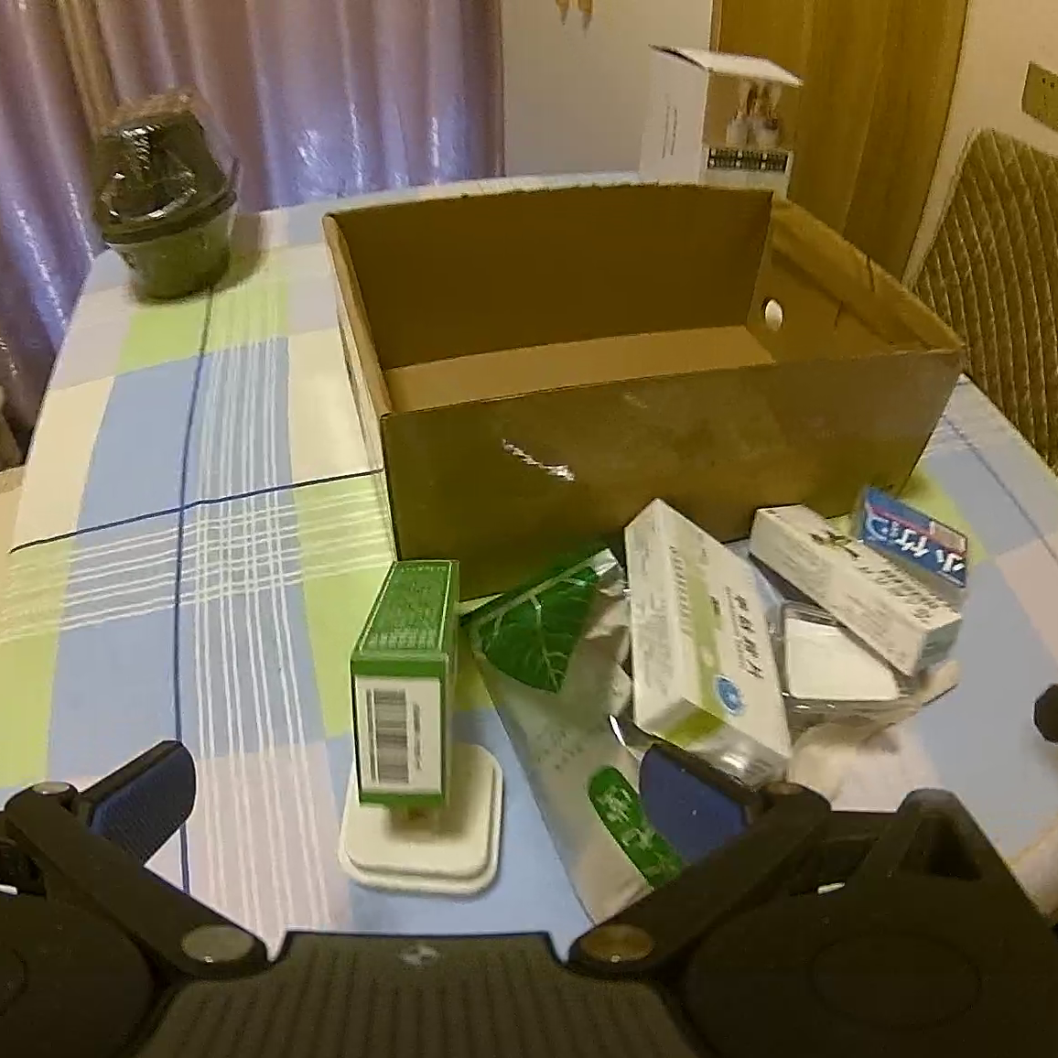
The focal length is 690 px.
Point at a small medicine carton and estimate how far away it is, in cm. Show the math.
Position in the image: (403, 663)
Endpoints: (350, 680), (453, 686)
Size in pixels = √((453 - 350)² + (686 - 680)²) = 103 px
Actual size ≈ 3.0 cm
Depth = focal length × actual size / size in pixels = 690 × 3.0 / 103 = 20.1 cm
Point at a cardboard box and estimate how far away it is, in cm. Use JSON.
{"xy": [560, 361], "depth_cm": 42.4}
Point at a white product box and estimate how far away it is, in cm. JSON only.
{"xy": [707, 687], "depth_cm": 23.6}
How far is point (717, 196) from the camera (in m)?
0.35
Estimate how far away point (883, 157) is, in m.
0.59
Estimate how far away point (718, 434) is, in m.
0.27
